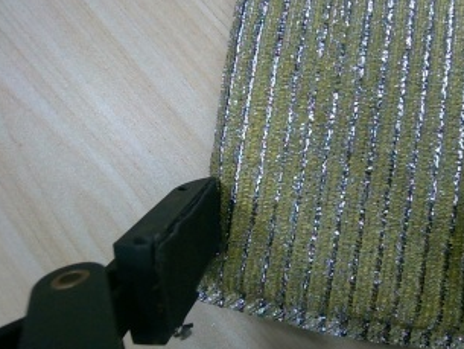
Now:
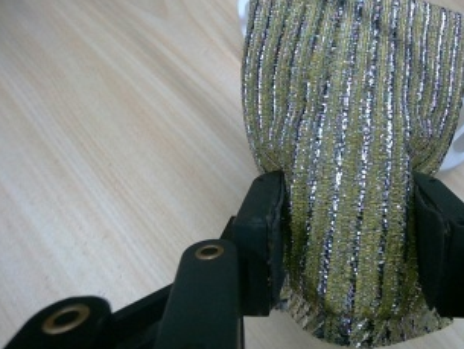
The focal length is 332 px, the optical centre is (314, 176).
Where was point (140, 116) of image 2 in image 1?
out of view
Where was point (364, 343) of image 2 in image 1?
moved
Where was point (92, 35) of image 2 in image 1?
out of view
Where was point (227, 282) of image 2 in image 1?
on the gripper
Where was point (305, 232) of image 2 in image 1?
moved
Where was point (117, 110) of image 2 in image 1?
out of view
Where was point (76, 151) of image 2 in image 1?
out of view
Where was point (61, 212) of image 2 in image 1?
out of view
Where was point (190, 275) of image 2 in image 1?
on the gripper
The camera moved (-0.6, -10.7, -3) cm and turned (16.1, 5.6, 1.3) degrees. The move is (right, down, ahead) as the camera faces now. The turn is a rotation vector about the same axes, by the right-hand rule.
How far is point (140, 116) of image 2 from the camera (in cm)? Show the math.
In image 1: out of view, so can't triangulate
Estimated depth ~ 19.4 cm
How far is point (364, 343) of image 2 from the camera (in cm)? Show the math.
In image 1: it moved, so can't triangulate
Estimated depth ~ 8.6 cm
